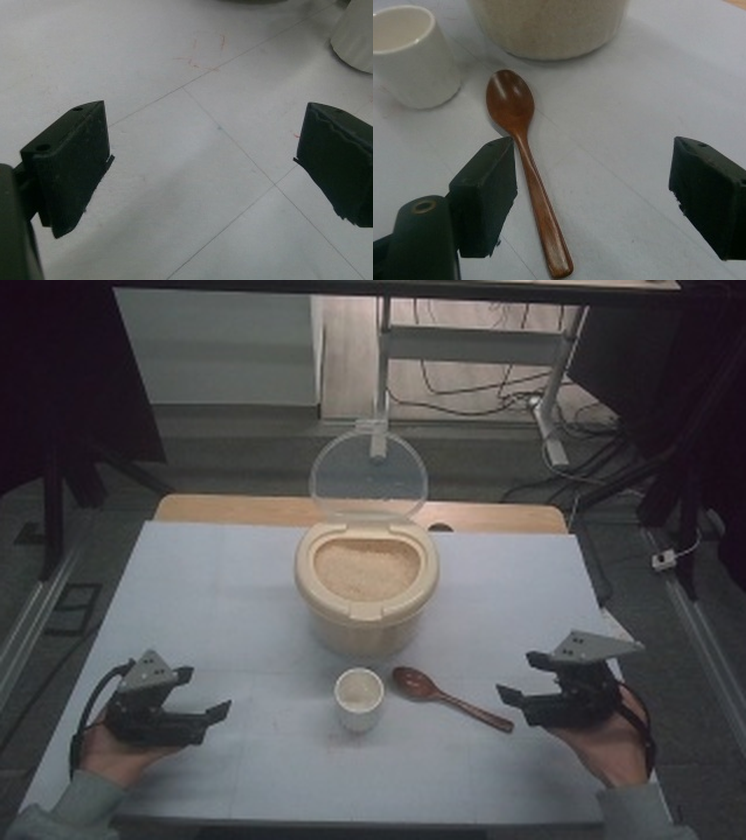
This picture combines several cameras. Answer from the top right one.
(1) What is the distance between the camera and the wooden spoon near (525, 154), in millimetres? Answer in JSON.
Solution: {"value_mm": 209}
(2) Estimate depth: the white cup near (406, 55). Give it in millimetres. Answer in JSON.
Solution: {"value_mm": 193}
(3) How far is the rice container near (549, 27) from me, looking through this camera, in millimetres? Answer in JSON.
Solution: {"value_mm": 220}
